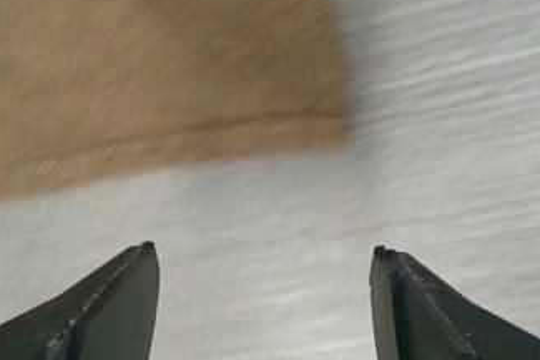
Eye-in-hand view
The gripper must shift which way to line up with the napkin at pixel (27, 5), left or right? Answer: Left
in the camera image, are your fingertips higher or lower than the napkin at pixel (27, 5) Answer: Lower
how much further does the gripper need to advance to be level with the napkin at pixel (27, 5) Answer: 79 mm
